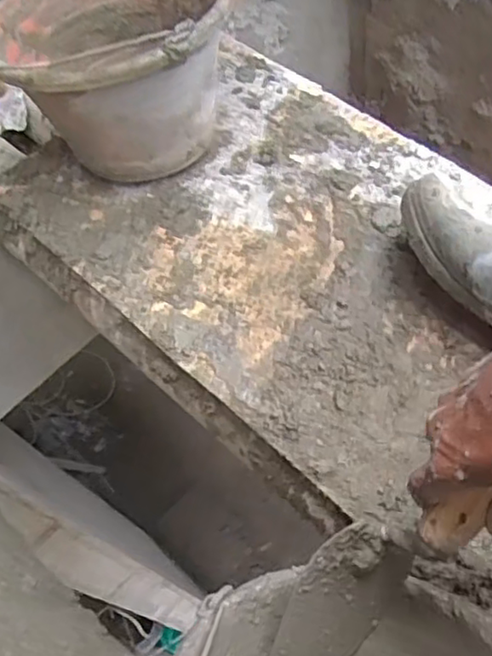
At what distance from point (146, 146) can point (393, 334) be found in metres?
0.311

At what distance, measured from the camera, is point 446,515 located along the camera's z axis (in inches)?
14.65

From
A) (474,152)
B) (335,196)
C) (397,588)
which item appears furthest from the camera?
(474,152)

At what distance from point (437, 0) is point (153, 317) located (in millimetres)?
731

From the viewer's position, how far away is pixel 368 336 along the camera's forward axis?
602mm

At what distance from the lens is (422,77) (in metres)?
1.139

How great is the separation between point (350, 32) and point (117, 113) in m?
0.718

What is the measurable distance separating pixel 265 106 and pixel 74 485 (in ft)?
6.312

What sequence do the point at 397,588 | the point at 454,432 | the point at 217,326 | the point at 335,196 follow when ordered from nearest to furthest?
the point at 454,432, the point at 397,588, the point at 217,326, the point at 335,196

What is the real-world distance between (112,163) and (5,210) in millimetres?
140

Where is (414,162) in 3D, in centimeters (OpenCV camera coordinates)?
(18.3, -18.0, 70.3)

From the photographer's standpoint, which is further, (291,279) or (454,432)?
(291,279)

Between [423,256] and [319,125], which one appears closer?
[423,256]

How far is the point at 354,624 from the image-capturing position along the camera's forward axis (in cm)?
45.8

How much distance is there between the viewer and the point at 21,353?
3.597 ft

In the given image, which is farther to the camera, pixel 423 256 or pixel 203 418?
pixel 203 418

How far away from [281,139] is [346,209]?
12.6 cm

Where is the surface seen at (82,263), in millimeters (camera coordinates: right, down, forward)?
(-167, -66, 687)

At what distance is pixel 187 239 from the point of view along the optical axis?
691mm

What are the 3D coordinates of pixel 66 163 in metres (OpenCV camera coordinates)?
(-0.200, -0.185, 0.755)

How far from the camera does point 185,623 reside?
7.978ft

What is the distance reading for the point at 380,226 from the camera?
2.182ft

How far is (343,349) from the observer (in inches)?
23.45
